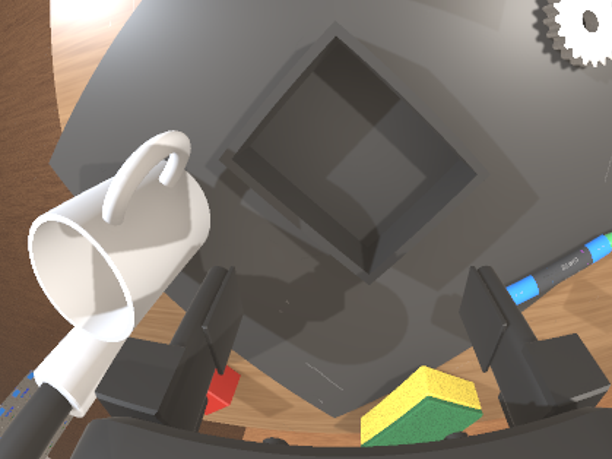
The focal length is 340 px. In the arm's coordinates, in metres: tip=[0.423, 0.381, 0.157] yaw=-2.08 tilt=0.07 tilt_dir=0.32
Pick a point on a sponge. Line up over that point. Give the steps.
Sponge: pixel (422, 410)
Spot straight below the gripper: (354, 220)
Error right in the picture ~ 0.051 m
Error up in the picture ~ -0.130 m
Picture right, in the arm's axes = (cos(yaw), sin(yaw)) = (cos(-2.08), sin(-2.08)) = (-0.487, -0.873)
Picture up, in the arm's axes = (-sin(yaw), cos(yaw)) = (0.873, -0.487)
Move = error right * picture right + error up * picture up = 0.051 * (-0.487, -0.873) + (-0.130) * (0.873, -0.487) = (-0.138, 0.019) m
New position = tip + move = (0.423, 0.381) + (-0.138, 0.019) = (0.285, 0.400) m
Length of the move = sqrt((-0.138)**2 + 0.019**2) = 0.139 m
Lined up to begin with (within 0.02 m)? 0.139 >= 0.02, so no
